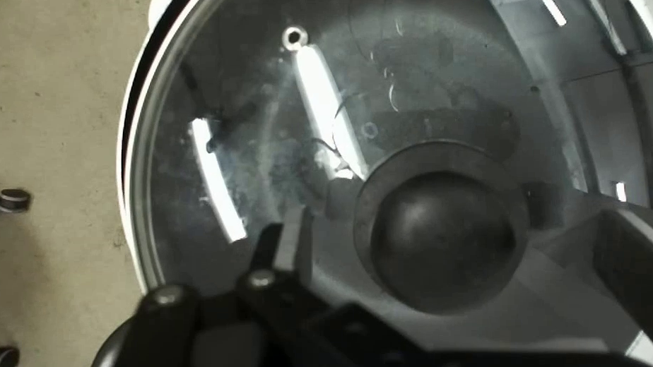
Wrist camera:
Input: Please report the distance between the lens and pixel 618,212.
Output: ~5.8 inches
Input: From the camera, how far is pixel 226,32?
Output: ~8.4 inches
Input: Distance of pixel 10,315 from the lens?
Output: ~58.7 inches
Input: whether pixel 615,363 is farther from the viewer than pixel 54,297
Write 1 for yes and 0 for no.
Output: 0
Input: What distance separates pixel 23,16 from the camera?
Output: ~53.7 inches
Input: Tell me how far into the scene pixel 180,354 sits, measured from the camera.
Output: ~3.7 inches
